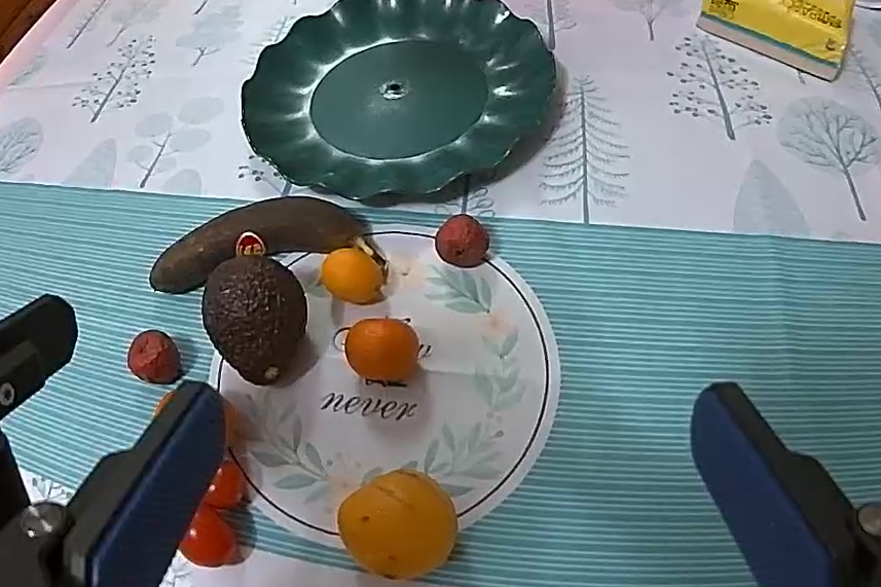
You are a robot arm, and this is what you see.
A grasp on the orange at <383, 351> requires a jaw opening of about 4.0 cm.
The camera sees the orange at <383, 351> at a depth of 32.4 cm.
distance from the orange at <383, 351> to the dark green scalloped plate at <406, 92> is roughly 23.4 cm
